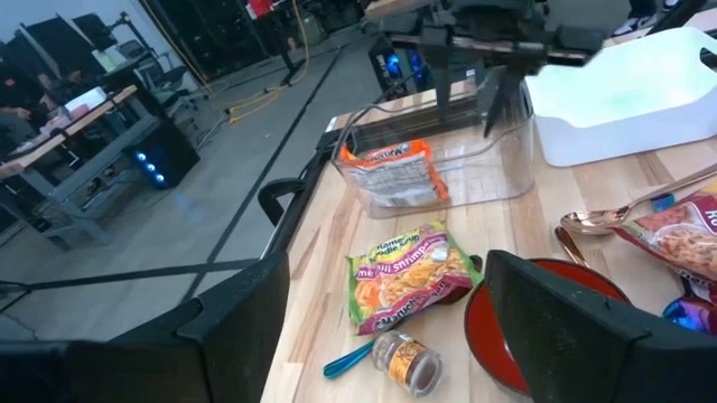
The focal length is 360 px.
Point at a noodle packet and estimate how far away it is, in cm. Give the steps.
Location: (417, 268)
Opposite edges: (349, 302), (458, 248)
Span in pixels = sqrt((458 - 349)^2 + (302 - 248)^2) = 122 px
Real span ≈ 13.1 cm
Depth = focal length * real span / span in pixels = 360 * 13.1 / 122 = 38.7 cm
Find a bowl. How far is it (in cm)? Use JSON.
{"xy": [484, 335], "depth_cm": 28.5}
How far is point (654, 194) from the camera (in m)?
0.380
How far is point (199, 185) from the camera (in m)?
3.309
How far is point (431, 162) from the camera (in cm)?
44.2
